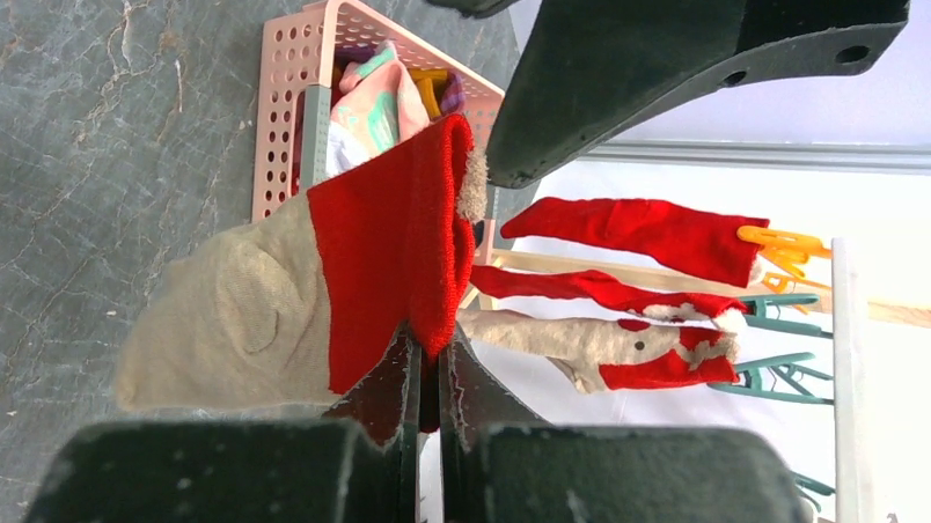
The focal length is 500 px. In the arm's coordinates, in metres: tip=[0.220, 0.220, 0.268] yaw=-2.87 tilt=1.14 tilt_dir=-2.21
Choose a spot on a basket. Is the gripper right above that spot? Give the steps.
Basket: at (336, 23)
Spot straight below the gripper: (30, 236)
Gap right in the picture ≈ 0.167 m
Gap up in the picture ≈ 0.124 m
Picture right, in the arm's axes = (cos(yaw), sin(yaw)) = (cos(-2.87), sin(-2.87)) = (-0.963, -0.268)
Picture up, in the arm's axes = (-sin(yaw), cos(yaw)) = (0.268, -0.963)
Move = gap right × picture right + gap up × picture up = 0.167 × (-0.963, -0.268) + 0.124 × (0.268, -0.963) = (-0.128, -0.164) m
Goal = tip + move = (0.220, 0.220) + (-0.128, -0.164) = (0.092, 0.056) m
Length of the move = √((-0.128)² + (-0.164)²) = 0.208 m
Lined up (within 0.02 m)? 0.208 ≥ 0.02, so no
